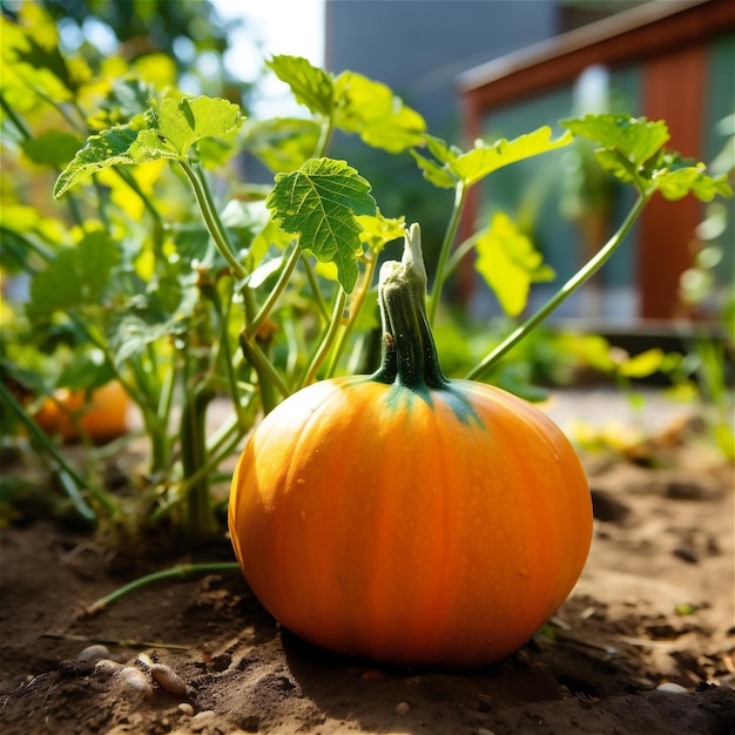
the orange pumpkin at column 409, row 506 or the point at column 498, row 278 in front ... orange pumpkin at column 409, row 506
the plant stem at column 561, row 291 distance to camera (centimetres) ... 79.4
depth to the pumpkin stem at column 408, row 322 (centimetres) ... 70.4
sensor-to-point at column 395, row 597 distance (centimetres) ... 66.8
closer: the point at column 491, row 485 or the point at column 197, row 393 ... point at column 491, row 485
